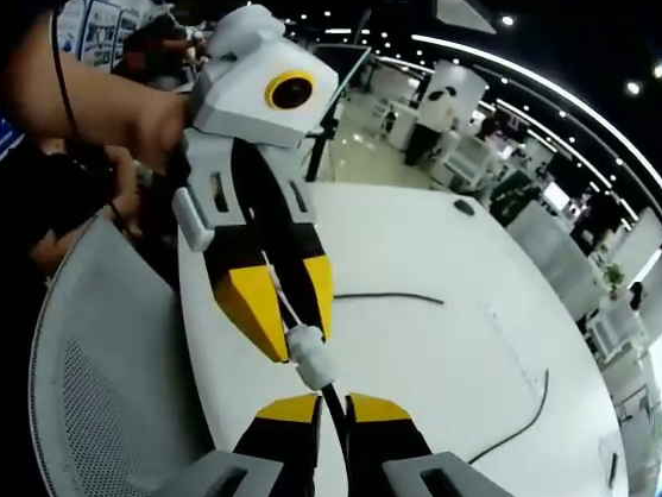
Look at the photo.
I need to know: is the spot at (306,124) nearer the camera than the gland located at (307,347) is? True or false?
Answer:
false
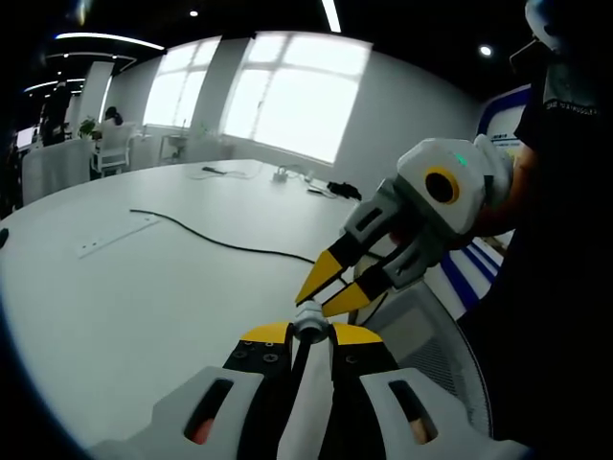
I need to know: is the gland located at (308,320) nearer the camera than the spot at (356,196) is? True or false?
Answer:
true
